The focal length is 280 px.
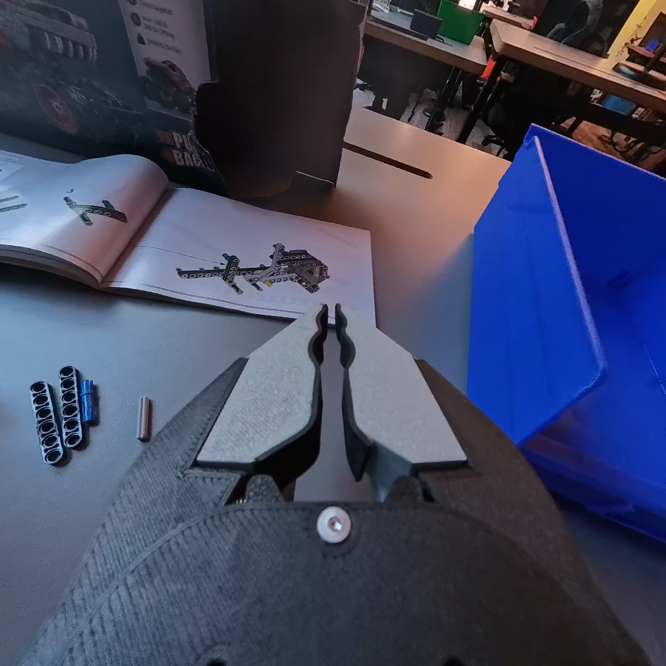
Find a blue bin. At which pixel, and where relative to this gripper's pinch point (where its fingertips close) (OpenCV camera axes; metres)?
(576, 324), offset (0.102, 0.010, -0.036)

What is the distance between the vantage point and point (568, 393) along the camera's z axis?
108 millimetres

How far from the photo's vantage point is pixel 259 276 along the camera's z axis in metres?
0.223

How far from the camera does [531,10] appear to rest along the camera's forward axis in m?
3.036

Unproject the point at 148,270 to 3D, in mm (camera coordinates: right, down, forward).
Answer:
(-132, -45, 200)

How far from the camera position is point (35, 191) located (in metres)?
0.197

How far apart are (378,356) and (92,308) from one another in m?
0.193

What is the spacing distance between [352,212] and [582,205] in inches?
9.14

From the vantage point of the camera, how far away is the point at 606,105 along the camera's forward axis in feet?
4.587

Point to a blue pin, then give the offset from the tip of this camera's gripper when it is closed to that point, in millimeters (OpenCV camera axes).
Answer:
[87,400], offset (-130, 50, -5)

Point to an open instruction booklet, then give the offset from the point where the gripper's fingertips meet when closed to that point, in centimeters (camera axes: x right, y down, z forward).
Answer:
(234, 245), offset (-8.3, -6.0, 8.3)

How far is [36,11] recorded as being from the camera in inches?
7.31

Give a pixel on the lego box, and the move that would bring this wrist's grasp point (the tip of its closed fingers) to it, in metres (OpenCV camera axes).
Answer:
(90,72), offset (-0.180, -0.180, 0.055)

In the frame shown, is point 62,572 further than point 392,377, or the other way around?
point 62,572

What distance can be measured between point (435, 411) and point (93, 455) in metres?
0.164

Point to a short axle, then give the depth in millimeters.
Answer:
(144, 418), 150 millimeters

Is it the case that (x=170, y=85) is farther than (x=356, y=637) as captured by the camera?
Yes

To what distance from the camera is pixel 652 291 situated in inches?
11.47

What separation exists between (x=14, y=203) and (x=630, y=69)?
2147 millimetres

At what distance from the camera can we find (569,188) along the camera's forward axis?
276 millimetres

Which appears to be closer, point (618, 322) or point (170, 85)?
point (170, 85)

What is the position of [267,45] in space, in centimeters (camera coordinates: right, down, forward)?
(-4.6, -20.2, 19.6)
